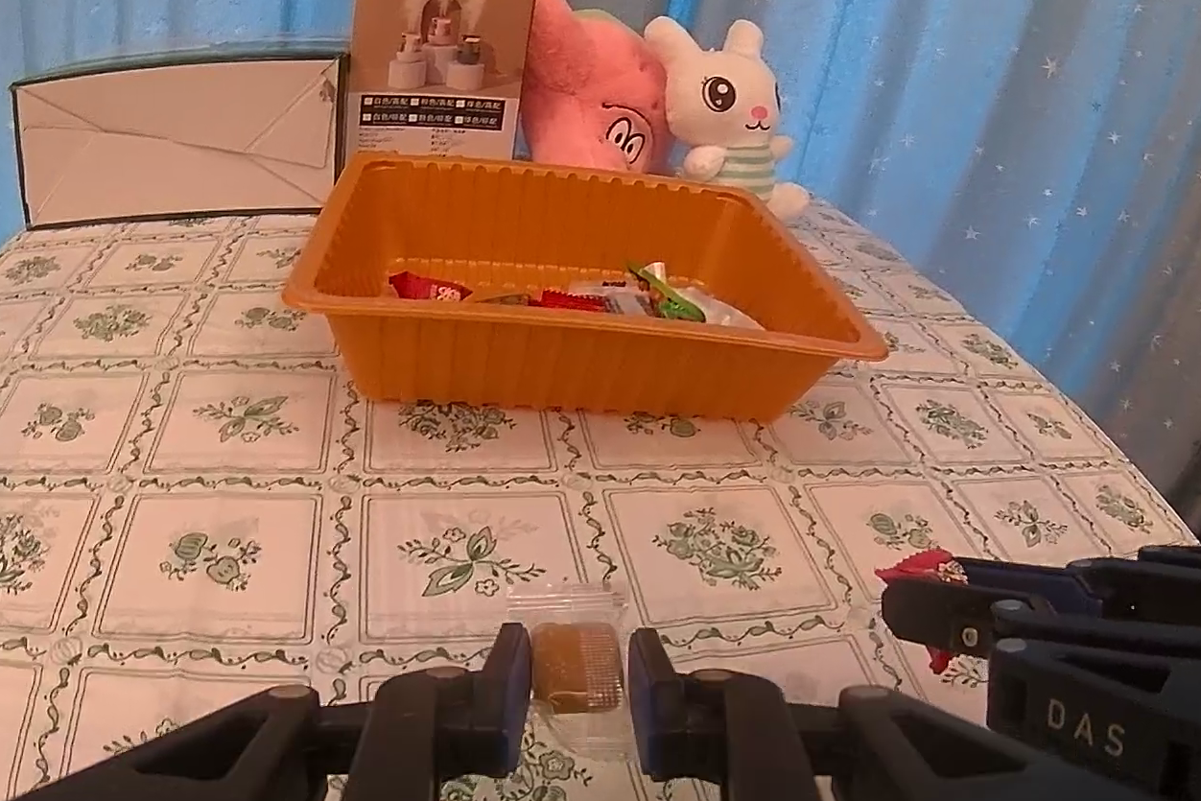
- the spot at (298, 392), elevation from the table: 0.0 cm
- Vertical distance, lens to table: 20.7 cm
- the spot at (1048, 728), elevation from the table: 10.5 cm
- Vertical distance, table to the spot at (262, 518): 0.0 cm
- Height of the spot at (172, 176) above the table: 3.2 cm
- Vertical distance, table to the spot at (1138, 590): 10.8 cm
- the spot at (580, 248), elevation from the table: 1.6 cm
